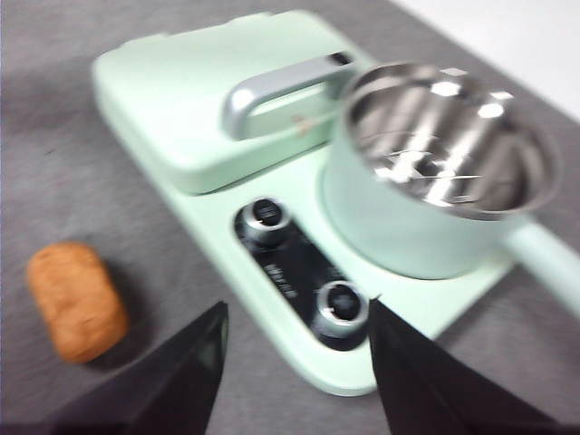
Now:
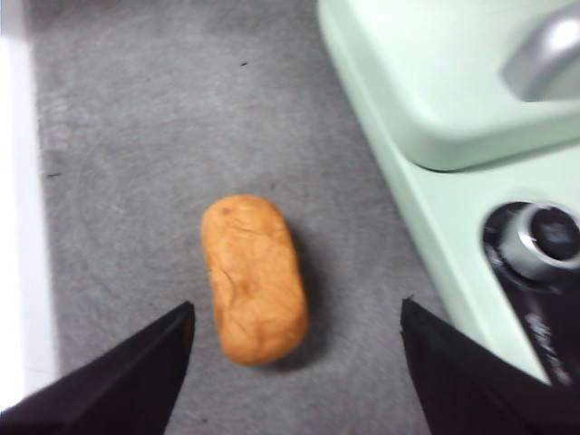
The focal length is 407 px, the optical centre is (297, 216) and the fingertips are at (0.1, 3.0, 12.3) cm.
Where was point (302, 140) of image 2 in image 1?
[108, 199]
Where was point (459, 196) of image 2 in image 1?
[216, 207]
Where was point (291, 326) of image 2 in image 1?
[109, 320]
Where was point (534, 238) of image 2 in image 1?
[258, 218]
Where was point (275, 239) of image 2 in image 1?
[87, 264]
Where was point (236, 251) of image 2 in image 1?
[56, 279]
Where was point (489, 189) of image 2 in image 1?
[235, 199]
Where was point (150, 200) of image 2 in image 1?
out of view
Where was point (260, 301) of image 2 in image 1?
[80, 308]
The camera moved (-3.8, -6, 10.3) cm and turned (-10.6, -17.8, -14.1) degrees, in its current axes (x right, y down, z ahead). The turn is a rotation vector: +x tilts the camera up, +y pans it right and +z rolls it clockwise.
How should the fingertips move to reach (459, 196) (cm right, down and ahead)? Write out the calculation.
Match in image 1: (216, 207)
Lens distortion: small
Corrected for the turn = (216, 207) rotated by (10.6, 17.8, 14.1) degrees = (357, 127)
Shift in x = 357 - 459 = -102 px
Pixels from centre = 357 - 297 = 60 px
Depth = (focal length * move right - pixels from centre * move ahead) / shift = (407 * (-3.8) - 60 * 10.3) / (-102) = (-1546.6 - 618) / (-102) = -2164.6 / (-102) = 21.2 cm
Right of the camera = (x - centre x) * depth / focal length = (459 - 297) * 21.2 / 407 = 8.4 cm
Down from the camera = (y - centre y) * depth / focal length = (196 - 216) * 21.2 / 407 = -1.0 cm
Offset = (right, down, depth) - fingertips = (8.4, -1.0, 21.2) - (0.1, 3.0, 12.3) = (8.3, -4.0, 8.9) cm
Is that point where the fingertips would close? no
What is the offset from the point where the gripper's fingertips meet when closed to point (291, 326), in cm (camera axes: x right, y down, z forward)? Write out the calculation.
Match in image 1: (109, 320)
Lens distortion: small
Corrected for the turn = (109, 320) rotated by (10.6, 17.8, 14.1) degrees = (240, 208)
Shift in y = 208 - 326 = -118 px
Pixels from centre = 208 - 216 = -8 px
Depth = (focal length * move down - pixels from centre * move ahead) / shift = (407 * (-6) - (-8) * 10.3) / (-118) = (-2442 - (-82.4)) / (-118) = -2359.6 / (-118) = 20.0 cm
Right of the camera = (x - centre x) * depth / focal length = (291 - 297) * 20.0 / 407 = -0.3 cm
Down from the camera = (y - centre y) * depth / focal length = (326 - 216) * 20.0 / 407 = 5.4 cm
Offset = (right, down, depth) - fingertips = (-0.3, 5.4, 20.0) - (0.1, 3.0, 12.3) = (-0.4, 2.4, 7.7) cm
Is that point where the fingertips would close? no
